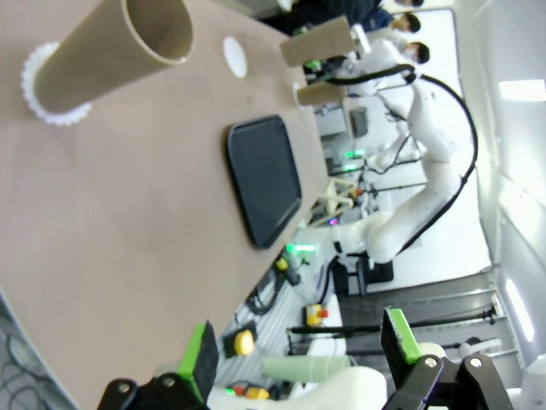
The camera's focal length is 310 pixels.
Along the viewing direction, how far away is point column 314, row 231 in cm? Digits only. 119.6
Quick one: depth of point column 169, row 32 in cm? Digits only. 24.1
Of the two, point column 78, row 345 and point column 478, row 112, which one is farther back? point column 478, row 112
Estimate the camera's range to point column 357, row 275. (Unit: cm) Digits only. 289.4
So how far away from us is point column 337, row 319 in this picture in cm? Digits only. 136.4
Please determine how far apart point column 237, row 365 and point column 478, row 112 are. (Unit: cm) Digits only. 438.1
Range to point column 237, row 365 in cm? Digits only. 76.4
